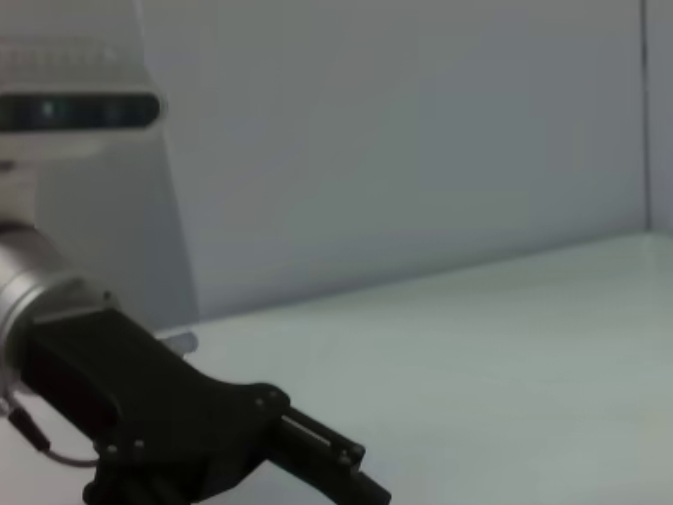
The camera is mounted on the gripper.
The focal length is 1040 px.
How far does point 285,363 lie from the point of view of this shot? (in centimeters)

roughly 70.9 cm

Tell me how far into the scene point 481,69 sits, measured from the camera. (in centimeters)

roughly 82.5 cm

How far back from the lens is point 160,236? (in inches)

roughly 43.5 in

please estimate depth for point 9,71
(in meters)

roughly 0.411 m

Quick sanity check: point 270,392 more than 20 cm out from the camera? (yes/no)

yes

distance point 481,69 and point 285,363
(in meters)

roughly 0.290 m

